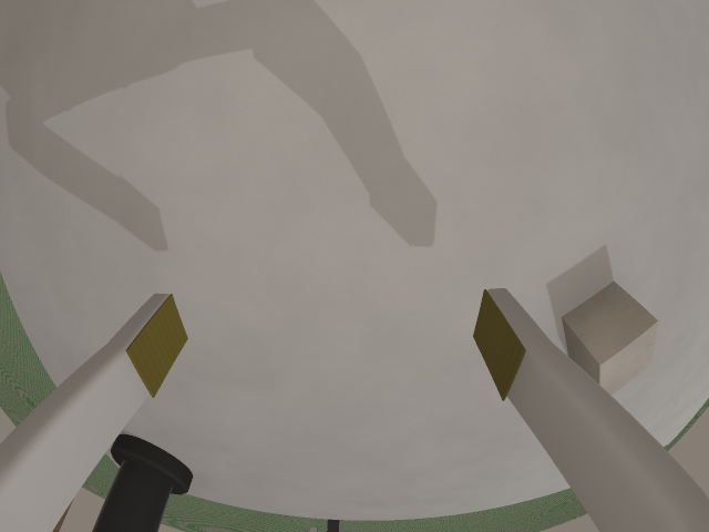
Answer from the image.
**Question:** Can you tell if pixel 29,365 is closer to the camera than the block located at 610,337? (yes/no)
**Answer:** No.

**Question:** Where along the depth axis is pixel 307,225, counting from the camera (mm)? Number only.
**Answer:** 119

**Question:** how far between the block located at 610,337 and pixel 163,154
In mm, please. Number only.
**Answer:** 217

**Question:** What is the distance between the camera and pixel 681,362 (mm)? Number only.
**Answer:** 176

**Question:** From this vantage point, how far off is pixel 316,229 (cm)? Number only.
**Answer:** 11.9

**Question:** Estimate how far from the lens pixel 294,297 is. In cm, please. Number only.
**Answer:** 13.4

